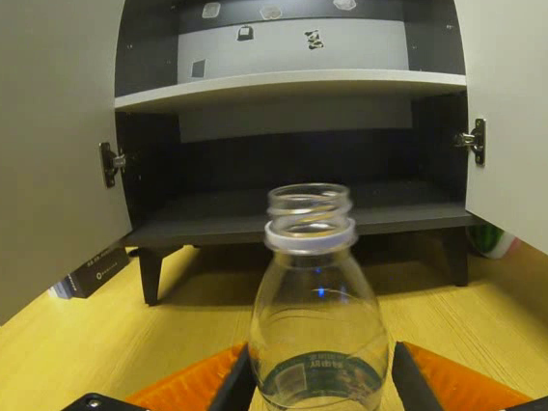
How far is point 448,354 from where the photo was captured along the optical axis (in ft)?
0.818

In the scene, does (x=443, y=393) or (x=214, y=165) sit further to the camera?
(x=214, y=165)

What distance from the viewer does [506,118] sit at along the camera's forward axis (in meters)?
0.235

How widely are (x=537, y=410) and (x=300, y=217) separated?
0.367ft

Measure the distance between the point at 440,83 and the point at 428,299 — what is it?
0.319 meters

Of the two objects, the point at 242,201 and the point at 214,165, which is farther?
the point at 214,165

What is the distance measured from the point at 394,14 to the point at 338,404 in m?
0.738

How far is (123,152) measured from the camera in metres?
0.362

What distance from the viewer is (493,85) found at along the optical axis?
0.247 metres

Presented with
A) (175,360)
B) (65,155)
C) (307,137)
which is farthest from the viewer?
(307,137)

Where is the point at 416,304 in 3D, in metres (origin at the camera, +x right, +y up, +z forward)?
(0.181, -0.147, 0.350)

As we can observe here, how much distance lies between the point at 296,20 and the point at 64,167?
0.540 m

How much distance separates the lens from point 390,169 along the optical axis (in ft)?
1.882

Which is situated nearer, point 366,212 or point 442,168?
point 366,212

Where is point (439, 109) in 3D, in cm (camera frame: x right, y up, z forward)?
(24.7, 17.2, 40.3)

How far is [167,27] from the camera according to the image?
49.2 centimetres

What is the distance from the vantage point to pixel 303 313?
0.105m

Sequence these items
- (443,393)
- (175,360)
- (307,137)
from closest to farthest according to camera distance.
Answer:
1. (443,393)
2. (175,360)
3. (307,137)

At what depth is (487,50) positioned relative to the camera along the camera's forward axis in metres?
0.238

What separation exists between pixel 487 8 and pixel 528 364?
448 mm

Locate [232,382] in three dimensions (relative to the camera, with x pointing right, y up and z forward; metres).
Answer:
(-0.020, -0.079, 0.104)

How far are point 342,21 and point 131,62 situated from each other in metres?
0.427

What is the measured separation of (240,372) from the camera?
0.375 feet
